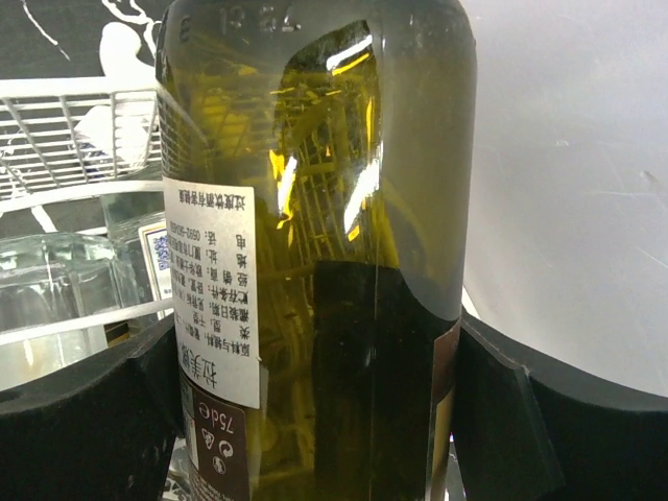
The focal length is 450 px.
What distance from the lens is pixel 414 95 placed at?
8.0 cm

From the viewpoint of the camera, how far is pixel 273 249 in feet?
0.27

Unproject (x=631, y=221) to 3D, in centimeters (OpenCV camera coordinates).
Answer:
(16.7, -1.6, 25.5)

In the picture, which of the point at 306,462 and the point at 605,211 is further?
the point at 605,211

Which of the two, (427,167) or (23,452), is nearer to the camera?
(23,452)

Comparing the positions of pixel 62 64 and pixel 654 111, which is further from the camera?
pixel 62 64

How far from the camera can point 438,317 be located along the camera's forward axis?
9.3 centimetres

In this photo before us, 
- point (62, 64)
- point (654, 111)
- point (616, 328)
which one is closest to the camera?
point (654, 111)

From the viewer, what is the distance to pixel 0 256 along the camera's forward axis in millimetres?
178

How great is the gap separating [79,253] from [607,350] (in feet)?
1.07

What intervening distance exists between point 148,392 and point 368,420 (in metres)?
0.05

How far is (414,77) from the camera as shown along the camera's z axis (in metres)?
0.08

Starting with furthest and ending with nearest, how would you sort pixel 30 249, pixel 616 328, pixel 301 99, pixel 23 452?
pixel 616 328
pixel 30 249
pixel 301 99
pixel 23 452

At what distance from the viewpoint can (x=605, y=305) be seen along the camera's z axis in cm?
29.5

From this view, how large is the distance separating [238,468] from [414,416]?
0.04 metres

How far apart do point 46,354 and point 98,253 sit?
4.5 cm

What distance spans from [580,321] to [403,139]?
297mm

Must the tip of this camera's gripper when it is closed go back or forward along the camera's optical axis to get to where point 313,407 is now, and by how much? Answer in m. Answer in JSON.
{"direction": "back", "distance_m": 0.059}

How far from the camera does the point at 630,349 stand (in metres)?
0.30

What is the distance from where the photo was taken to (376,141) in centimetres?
7.9

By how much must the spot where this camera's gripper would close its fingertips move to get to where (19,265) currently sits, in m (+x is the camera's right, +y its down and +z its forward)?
(-0.122, -0.015, 0.029)

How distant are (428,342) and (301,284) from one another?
0.099 feet

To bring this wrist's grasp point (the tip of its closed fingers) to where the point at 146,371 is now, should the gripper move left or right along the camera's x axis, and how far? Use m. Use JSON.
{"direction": "left", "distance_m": 0.035}

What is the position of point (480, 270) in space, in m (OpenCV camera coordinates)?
(0.122, 0.017, 0.378)

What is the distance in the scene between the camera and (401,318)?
0.289 feet

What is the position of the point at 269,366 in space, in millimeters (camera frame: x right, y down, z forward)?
(-12, 23, 87)

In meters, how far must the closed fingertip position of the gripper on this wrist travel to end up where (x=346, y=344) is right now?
0.06
